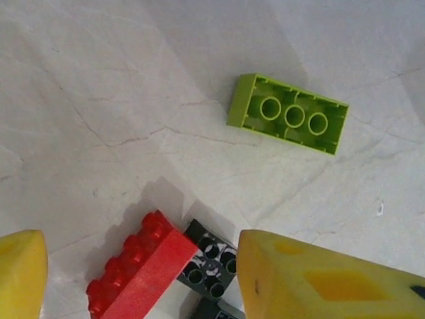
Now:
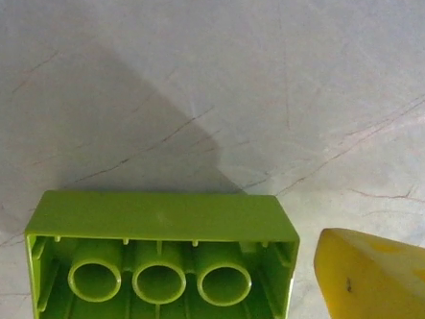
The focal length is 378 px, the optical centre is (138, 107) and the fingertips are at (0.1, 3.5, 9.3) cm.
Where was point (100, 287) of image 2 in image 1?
[271, 113]
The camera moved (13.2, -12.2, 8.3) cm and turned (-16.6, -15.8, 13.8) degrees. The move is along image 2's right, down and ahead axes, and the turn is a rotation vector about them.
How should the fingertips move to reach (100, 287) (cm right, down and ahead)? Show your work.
Same point in image 1: (271, 113)
Lens distortion: small
Corrected for the turn = (271, 113) rotated by (16.6, 15.8, -13.8) degrees = (398, -61)
Parallax in y = -61 - 287 = -348 px
Pixels from centre = -61 - 107 = -168 px
Depth = (focal length · move down - pixels from centre · move ahead) / parallax = (378 · (-12.2) - (-168) · 8.3) / (-348) = (-4611.6 - (-1394.4)) / (-348) = -3217.2 / (-348) = 9.2 cm
Right of the camera = (x - centre x) · depth / focal length = (100 - 138) · 9.2 / 378 = -0.9 cm
Down from the camera = (y - centre y) · depth / focal length = (287 - 107) · 9.2 / 378 = 4.4 cm
Offset = (right, down, depth) - fingertips = (-0.9, 4.4, 9.2) - (0.1, 3.5, 9.3) = (-1.0, 0.9, -0.1) cm
Between the fingers? yes
